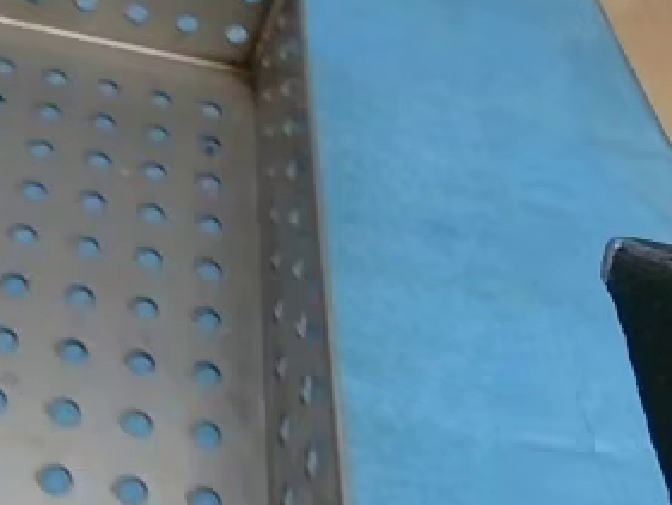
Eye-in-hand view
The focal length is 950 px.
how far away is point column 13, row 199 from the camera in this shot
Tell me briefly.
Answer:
Point column 13, row 199 sits 20.7 cm from the camera.
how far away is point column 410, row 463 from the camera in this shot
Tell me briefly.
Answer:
Point column 410, row 463 sits 19.9 cm from the camera.
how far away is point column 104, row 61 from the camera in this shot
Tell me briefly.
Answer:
Point column 104, row 61 sits 25.0 cm from the camera.
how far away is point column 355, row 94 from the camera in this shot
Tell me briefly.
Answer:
Point column 355, row 94 sits 27.7 cm from the camera.
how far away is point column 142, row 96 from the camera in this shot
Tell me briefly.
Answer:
Point column 142, row 96 sits 24.6 cm from the camera.
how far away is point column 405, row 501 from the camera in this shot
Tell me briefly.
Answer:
Point column 405, row 501 sits 19.2 cm from the camera.
